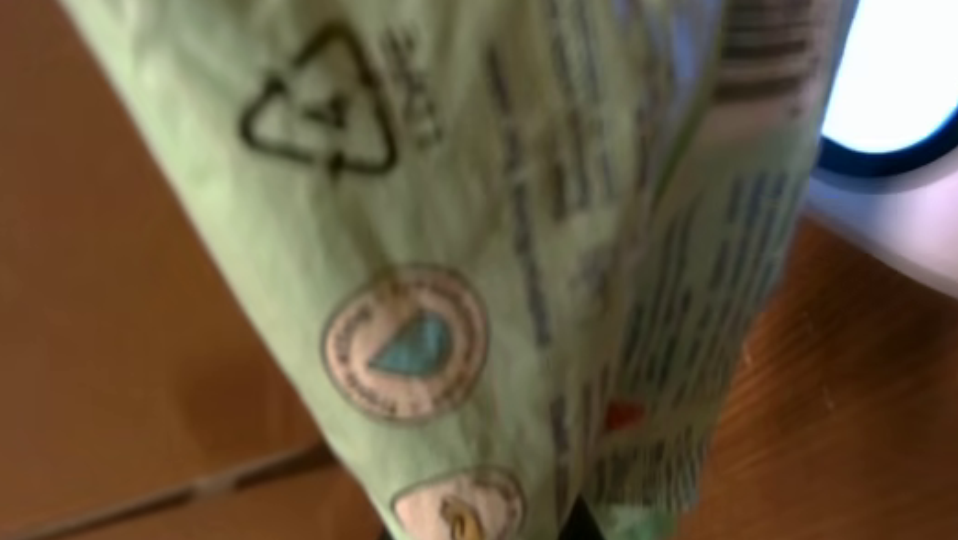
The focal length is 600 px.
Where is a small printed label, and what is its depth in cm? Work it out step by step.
Pixel: (406, 337)
Edges: (368, 287), (454, 407)
Apparent span = sqrt((454 - 368)**2 + (407 - 287)**2) = 148 px
Physical span ~ 1.4 cm
Distance = focal length * physical span / apparent span = 600 * 1.4 / 148 = 5.7 cm
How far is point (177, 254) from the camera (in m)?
0.292
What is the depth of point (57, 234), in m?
0.246
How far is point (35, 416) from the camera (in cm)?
37.6
